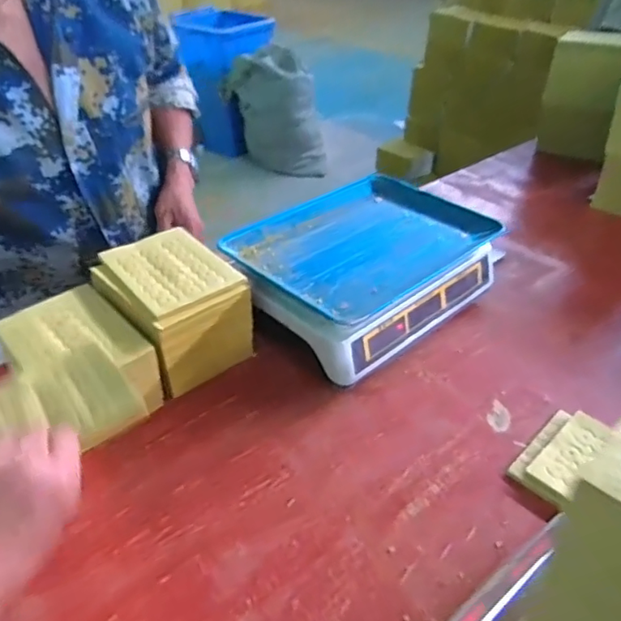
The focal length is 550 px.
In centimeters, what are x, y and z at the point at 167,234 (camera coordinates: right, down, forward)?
(-18.8, -9.8, 71.6)

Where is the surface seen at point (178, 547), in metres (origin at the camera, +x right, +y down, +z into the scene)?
(-0.122, 0.219, 0.492)

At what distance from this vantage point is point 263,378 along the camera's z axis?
2.178 ft

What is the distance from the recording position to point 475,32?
2.04 meters

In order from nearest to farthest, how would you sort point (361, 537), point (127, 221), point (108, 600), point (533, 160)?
1. point (108, 600)
2. point (361, 537)
3. point (127, 221)
4. point (533, 160)

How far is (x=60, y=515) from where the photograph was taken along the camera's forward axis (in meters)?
0.33

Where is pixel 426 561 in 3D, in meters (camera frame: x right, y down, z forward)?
(0.104, 0.225, 0.485)

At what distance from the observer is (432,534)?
0.51 meters

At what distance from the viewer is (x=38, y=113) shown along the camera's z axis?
0.68 metres

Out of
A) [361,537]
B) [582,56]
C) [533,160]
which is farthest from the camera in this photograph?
[533,160]

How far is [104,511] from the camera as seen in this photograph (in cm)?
51.1

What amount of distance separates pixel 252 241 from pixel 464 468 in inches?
14.94

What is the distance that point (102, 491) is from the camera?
52.6 cm

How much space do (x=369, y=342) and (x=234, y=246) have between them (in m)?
0.22

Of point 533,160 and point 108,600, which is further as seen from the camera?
point 533,160

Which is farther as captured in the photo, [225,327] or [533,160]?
[533,160]

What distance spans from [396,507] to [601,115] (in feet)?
3.24

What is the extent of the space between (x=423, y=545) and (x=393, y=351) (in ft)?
0.76

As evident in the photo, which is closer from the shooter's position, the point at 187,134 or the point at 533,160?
the point at 187,134

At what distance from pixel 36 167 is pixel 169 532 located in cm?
48.8

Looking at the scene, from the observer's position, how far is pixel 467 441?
23.40 inches

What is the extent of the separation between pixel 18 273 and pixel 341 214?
0.48m

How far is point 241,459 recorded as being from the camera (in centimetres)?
56.9
